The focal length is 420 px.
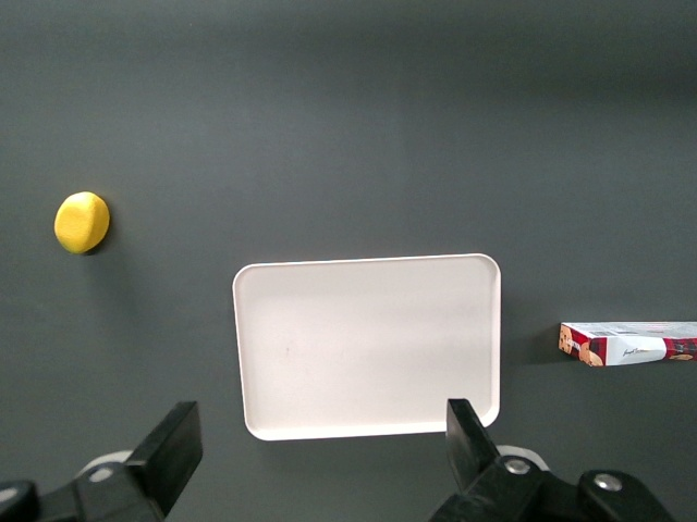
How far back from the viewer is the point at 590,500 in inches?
3.58

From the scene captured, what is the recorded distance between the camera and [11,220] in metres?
0.563

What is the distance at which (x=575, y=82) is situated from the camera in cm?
55.6

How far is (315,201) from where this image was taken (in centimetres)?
56.7

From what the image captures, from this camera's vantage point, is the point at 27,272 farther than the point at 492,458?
Yes

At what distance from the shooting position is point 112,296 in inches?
22.78

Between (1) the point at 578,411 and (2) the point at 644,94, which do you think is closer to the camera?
(2) the point at 644,94

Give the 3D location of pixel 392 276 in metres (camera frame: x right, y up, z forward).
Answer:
(0.056, -0.014, 0.583)

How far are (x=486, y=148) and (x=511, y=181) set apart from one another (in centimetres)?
5.6

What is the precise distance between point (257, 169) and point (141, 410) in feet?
1.260

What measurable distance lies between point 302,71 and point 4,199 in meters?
0.430

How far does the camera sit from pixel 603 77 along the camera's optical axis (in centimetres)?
55.6

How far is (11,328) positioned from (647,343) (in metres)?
0.850

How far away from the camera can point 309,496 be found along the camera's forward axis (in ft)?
2.071

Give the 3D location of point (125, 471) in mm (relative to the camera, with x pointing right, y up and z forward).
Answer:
(-57, -52, 106)

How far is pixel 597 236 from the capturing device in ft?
1.939
